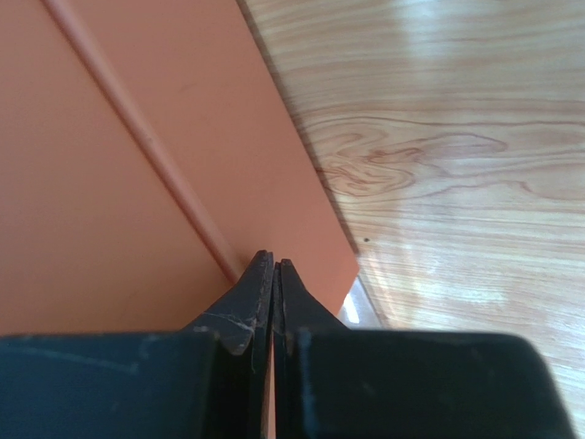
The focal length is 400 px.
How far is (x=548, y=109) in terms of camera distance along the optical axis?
131mm

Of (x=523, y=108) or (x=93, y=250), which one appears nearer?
(x=93, y=250)

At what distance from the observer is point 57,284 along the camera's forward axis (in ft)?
0.325

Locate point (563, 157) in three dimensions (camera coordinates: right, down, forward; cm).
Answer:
(9.3, -2.1, 13.9)

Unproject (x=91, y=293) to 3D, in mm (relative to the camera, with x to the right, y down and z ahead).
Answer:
(-55, 20, 106)

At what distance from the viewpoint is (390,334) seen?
0.035m

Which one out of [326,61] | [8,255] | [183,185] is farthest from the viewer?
[326,61]

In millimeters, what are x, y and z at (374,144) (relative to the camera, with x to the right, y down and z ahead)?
(35, -32, 170)

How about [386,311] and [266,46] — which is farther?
[386,311]

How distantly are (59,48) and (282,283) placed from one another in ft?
0.280

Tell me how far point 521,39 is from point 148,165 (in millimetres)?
120

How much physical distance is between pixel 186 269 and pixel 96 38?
7.3cm

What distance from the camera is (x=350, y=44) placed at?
147 millimetres

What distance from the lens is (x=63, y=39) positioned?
3.94 inches

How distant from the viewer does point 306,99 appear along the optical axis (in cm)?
17.1

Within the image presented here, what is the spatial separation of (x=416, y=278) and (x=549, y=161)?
89 mm

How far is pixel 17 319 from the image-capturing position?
9.2cm

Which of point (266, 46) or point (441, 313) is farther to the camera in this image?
point (441, 313)

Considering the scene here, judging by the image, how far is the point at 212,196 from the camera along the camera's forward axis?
5.37 inches

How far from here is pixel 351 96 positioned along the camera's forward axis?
0.160 m

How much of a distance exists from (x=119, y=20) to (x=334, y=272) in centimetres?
14.3

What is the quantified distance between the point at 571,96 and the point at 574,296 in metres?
0.091

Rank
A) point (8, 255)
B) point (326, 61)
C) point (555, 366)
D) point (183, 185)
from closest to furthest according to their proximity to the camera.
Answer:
1. point (8, 255)
2. point (183, 185)
3. point (326, 61)
4. point (555, 366)
